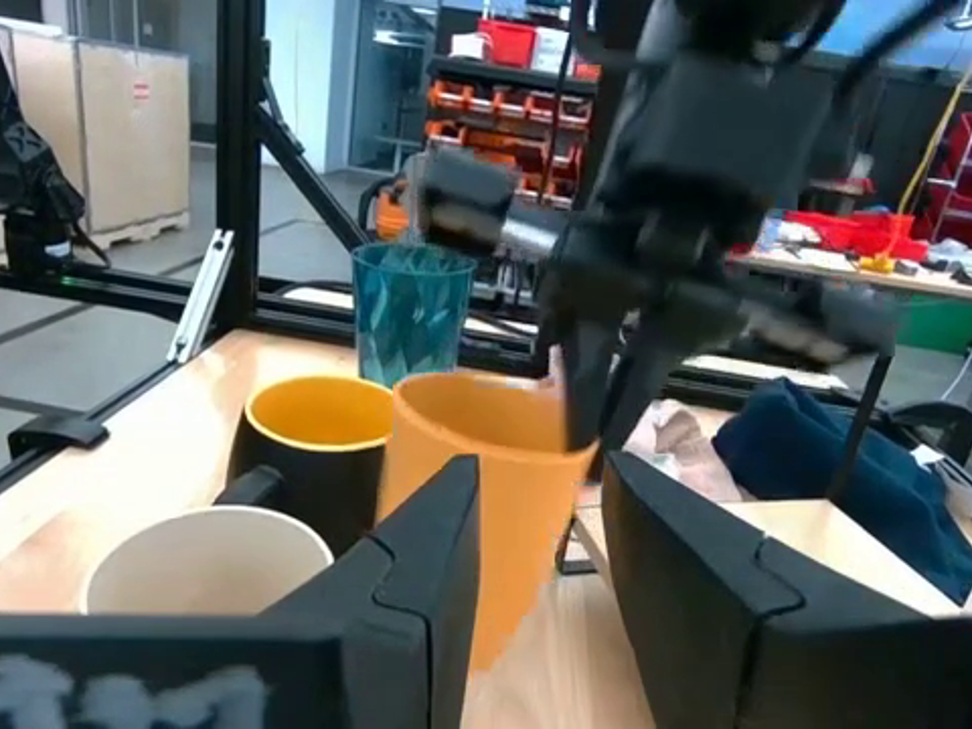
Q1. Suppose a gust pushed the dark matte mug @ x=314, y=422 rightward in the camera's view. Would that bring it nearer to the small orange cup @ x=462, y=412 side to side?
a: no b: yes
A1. b: yes

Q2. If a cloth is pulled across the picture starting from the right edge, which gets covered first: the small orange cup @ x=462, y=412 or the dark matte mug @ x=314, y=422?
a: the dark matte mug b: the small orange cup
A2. b: the small orange cup

